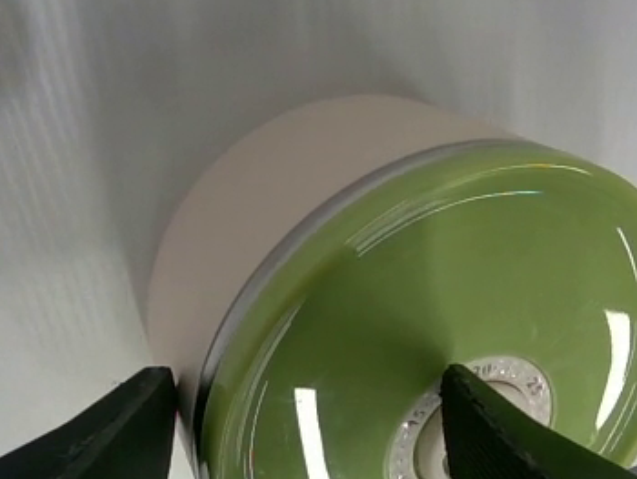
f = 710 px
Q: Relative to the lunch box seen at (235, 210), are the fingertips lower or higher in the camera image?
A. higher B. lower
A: B.
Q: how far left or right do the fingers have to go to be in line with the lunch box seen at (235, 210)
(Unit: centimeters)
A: Left by 1.5cm.
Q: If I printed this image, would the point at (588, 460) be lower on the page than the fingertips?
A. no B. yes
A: B.
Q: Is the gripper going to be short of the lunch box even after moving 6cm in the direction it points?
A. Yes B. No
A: B.
